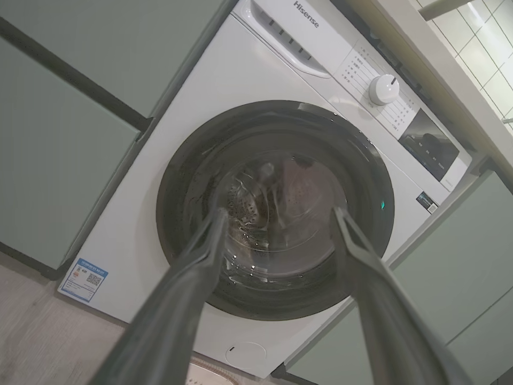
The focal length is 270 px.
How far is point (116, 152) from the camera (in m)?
0.488
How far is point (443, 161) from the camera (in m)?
0.588
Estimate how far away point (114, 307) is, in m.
0.613
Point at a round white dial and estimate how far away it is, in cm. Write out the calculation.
Pixel: (384, 89)
Endpoints: (367, 90), (399, 90)
Size in pixels = 399 - 367 = 32 px
Physical size ~ 6.3 cm
Depth = focal length * physical size / size in pixels = 270 * 6.3 / 32 = 53.2 cm
